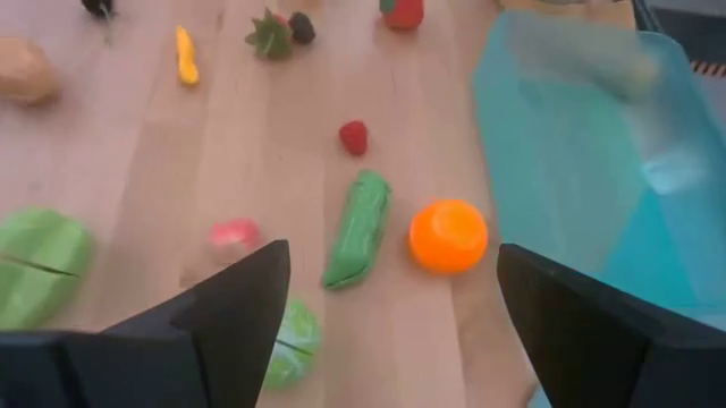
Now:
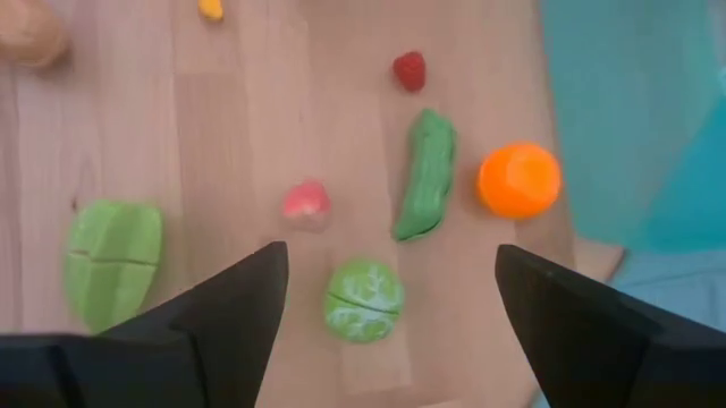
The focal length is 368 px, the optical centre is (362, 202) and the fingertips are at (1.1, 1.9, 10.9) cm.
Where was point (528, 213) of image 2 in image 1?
[458, 265]
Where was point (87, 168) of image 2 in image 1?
[35, 189]
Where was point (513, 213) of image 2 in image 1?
[443, 264]
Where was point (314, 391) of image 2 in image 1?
out of view
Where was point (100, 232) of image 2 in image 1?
[14, 231]
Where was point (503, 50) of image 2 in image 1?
[441, 131]
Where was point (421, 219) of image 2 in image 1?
[346, 263]
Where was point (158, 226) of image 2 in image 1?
[76, 237]
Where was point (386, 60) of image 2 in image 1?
[333, 128]
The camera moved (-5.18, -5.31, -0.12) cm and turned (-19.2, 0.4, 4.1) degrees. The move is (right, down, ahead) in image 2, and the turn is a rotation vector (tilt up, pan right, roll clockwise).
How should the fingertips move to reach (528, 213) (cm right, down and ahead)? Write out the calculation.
In image 1: (458, 265)
Lens distortion: small
Corrected for the turn = (458, 265) rotated by (19.2, -0.4, -4.1) degrees = (455, 134)
Parallax in y = 134 - 213 = -79 px
Pixels from centre = 134 - 202 = -68 px
Depth = (focal length * move down - pixels from centre * move ahead) / parallax = (368 * (-5.31) - (-68) * (-0.12)) / (-79) = (-1954.08 - 8.16) / (-79) = -1962.24 / (-79) = 24.8 cm
Right of the camera = (x - centre x) * depth / focal length = (528 - 362) * 24.8 / 368 = 11.2 cm
Down from the camera = (y - centre y) * depth / focal length = (213 - 202) * 24.8 / 368 = 0.7 cm
From the fingertips = (right, down, depth) - fingertips = (11.2, 0.7, 24.8) - (1.1, 1.9, 10.9) = (10.1, -1.2, 13.9) cm
Between the fingers? no
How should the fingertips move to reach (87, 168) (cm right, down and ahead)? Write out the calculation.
In image 1: (35, 189)
Lens distortion: small
Corrected for the turn = (35, 189) rotated by (19.2, -0.4, -4.1) degrees = (6, 85)
Parallax in y = 85 - 168 = -83 px
Pixels from centre = 85 - 202 = -117 px
Depth = (focal length * move down - pixels from centre * move ahead) / parallax = (368 * (-5.31) - (-117) * (-0.12)) / (-83) = (-1954.08 - 14.04) / (-83) = -1968.12 / (-83) = 23.7 cm
Right of the camera ≈ -17.9 cm
Down from the camera ≈ -2.2 cm
From the fingertips = (right, down, depth) - fingertips = (-17.9, -2.2, 23.7) - (1.1, 1.9, 10.9) = (-19.0, -4.1, 12.8) cm
Between the fingers? no
